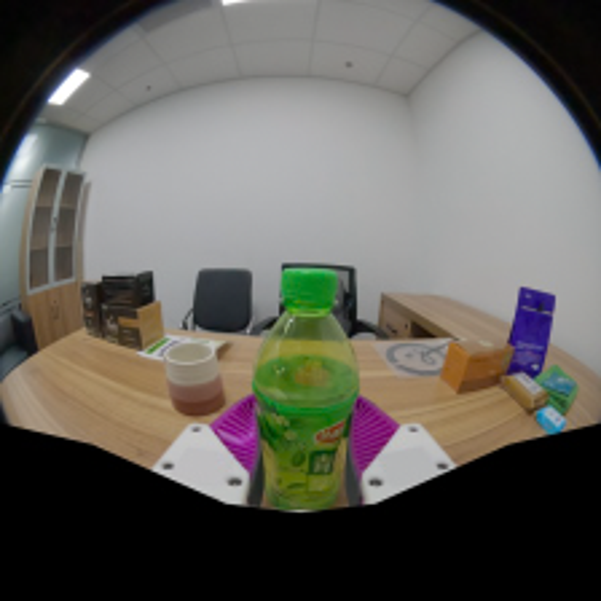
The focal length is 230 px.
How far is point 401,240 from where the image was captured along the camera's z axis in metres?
1.578

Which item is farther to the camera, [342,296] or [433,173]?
[433,173]

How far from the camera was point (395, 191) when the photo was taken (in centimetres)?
151.2

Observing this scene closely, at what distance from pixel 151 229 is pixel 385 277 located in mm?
1828

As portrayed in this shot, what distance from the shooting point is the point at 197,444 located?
0.248 ft

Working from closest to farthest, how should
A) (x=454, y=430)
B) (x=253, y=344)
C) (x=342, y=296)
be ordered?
(x=454, y=430)
(x=253, y=344)
(x=342, y=296)

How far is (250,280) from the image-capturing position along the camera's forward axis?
1.405 meters

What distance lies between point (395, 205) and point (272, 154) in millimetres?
970

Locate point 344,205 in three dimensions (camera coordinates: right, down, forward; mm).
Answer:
(298, -654, 1525)

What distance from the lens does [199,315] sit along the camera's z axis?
1.361m

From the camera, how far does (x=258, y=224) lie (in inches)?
60.36

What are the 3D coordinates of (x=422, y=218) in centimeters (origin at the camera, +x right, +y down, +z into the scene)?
(92.3, -61.6, 154.9)

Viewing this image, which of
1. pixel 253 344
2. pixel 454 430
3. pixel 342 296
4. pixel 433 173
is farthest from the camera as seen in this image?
pixel 433 173

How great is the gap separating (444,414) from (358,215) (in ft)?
4.894

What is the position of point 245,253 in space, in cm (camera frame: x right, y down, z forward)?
(-39.0, -31.5, 156.7)

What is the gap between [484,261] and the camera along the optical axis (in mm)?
929

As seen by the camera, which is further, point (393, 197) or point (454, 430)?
point (393, 197)

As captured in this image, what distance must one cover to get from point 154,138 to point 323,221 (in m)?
1.699

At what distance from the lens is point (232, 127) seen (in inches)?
54.15

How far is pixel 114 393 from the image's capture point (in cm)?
25.5

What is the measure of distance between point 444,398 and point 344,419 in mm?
317

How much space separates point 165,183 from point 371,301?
6.038ft
